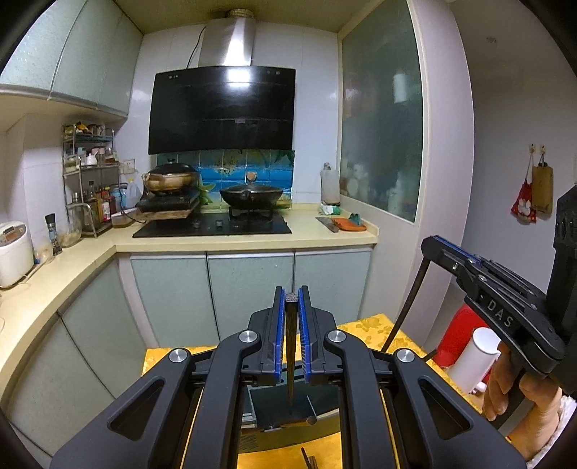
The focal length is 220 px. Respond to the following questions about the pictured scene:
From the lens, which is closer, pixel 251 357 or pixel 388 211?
pixel 251 357

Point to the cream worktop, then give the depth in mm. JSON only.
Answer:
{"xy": [324, 235], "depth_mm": 962}

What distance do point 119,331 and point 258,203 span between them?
0.887 m

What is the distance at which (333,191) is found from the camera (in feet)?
4.318

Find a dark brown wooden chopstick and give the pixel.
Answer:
(290, 346)

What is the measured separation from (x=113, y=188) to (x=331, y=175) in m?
1.357

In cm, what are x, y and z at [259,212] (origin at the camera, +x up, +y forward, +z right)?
(14.9, 121.5, -15.7)

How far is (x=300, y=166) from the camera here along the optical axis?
1.343 m

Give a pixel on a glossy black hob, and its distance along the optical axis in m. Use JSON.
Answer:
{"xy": [212, 227], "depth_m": 0.977}

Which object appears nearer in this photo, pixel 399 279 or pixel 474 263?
pixel 474 263

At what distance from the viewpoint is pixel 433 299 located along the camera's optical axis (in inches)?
32.72

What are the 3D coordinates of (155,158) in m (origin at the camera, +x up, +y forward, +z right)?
(0.504, 1.139, -0.825)

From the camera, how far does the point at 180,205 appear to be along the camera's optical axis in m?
0.889

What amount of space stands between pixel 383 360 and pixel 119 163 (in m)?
1.591

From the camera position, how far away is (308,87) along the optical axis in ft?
3.857

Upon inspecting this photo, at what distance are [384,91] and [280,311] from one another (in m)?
1.086

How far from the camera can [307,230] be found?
1.014 metres

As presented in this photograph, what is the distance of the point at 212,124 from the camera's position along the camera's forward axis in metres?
1.044

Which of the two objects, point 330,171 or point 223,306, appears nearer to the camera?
point 223,306

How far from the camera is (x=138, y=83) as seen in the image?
3.027 ft
